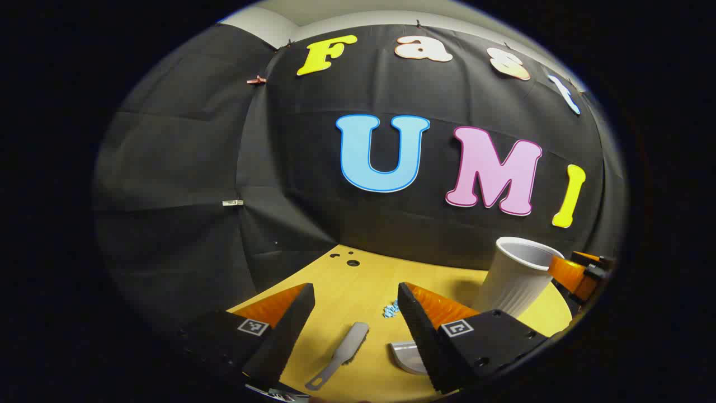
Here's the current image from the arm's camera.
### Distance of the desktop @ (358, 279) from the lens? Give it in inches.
~21.6 inches.

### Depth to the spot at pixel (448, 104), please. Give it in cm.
~43.8 centimeters.

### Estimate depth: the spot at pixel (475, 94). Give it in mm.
~384 millimeters.

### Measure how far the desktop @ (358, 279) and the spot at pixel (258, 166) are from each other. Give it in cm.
~66.2 centimeters.

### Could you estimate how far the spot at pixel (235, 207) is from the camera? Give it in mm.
~665 millimeters.

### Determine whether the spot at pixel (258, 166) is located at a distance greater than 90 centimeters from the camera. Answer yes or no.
No.

